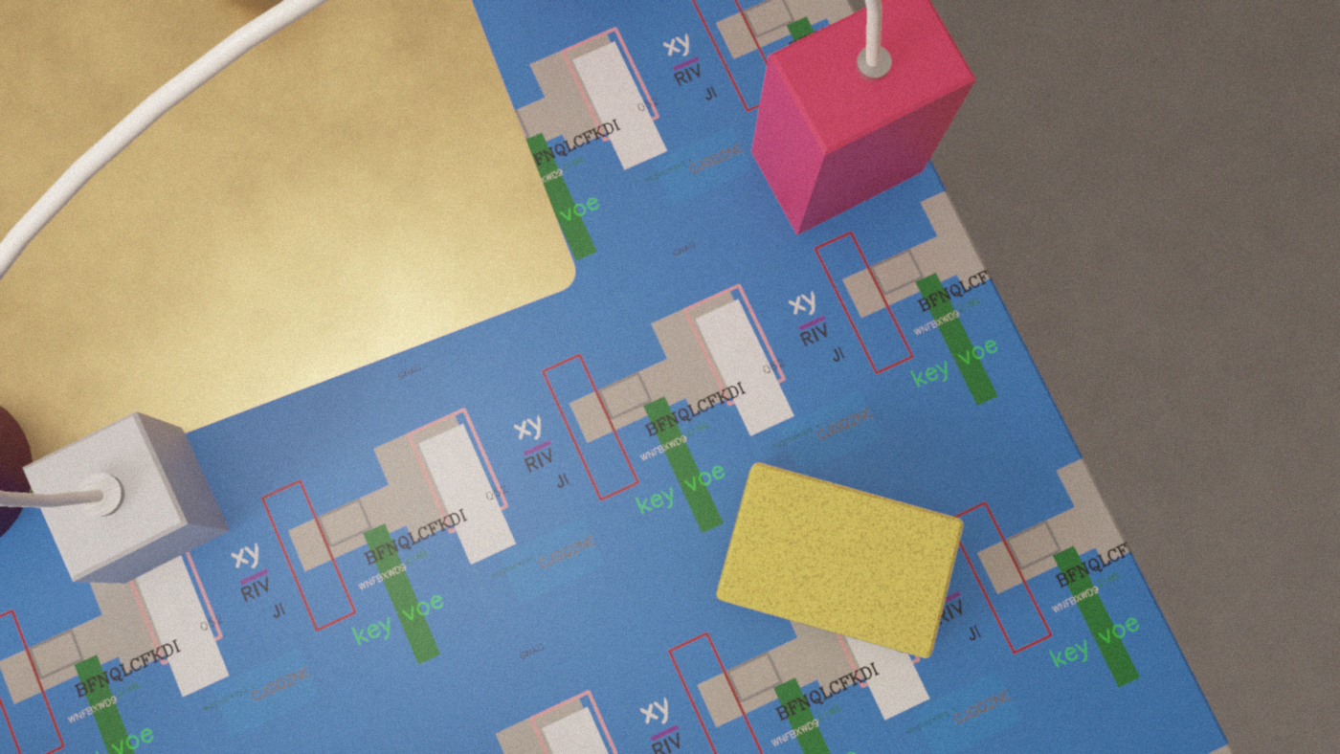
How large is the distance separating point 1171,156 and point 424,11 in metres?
1.194

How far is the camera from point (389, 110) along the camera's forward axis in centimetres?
76.8

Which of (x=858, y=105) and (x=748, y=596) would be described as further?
(x=748, y=596)

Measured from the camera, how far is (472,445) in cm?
73.8

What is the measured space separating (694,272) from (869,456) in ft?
0.453

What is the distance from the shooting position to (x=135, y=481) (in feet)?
2.188

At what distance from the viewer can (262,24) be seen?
0.383 m

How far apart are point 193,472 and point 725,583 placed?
0.928 ft

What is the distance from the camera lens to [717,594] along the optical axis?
2.306 feet

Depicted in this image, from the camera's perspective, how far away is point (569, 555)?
0.729 m

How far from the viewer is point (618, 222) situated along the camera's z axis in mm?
758

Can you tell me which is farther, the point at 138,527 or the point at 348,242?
the point at 348,242

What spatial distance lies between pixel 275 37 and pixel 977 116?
111.9 centimetres

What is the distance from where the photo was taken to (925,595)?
2.272 feet

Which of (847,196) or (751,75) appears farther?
(751,75)

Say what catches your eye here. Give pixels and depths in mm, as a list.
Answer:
- sponge [840,560]: 696 mm

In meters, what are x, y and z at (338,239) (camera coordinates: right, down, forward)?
(-0.182, -0.075, 0.756)

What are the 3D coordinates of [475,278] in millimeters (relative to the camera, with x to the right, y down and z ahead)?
(-107, -54, 753)
